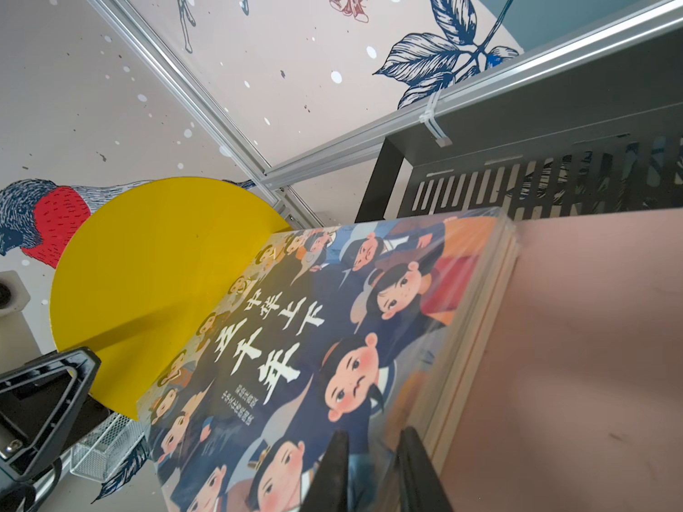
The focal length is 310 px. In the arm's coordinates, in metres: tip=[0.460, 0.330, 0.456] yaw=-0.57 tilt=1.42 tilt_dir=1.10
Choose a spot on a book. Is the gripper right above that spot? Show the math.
Book: at (342, 338)
Spot straight below the gripper: (375, 448)
Error right in the image ≈ -0.015 m
Error up in the image ≈ 0.047 m
Image right, in the arm's axes = (cos(yaw), sin(yaw)) = (cos(-0.57), sin(-0.57)) = (0.842, -0.540)
Image up, in the arm's axes = (-sin(yaw), cos(yaw)) = (0.540, 0.842)
Move = error right * image right + error up * image up = -0.015 * (0.842, -0.540) + 0.047 * (0.540, 0.842) = (0.013, 0.048) m
New position = tip + move = (0.460, 0.330) + (0.013, 0.048) = (0.473, 0.378) m
Length of the move = sqrt(0.013^2 + 0.048^2) = 0.050 m
Lined up (within 0.02 m)? 0.050 >= 0.02, so no
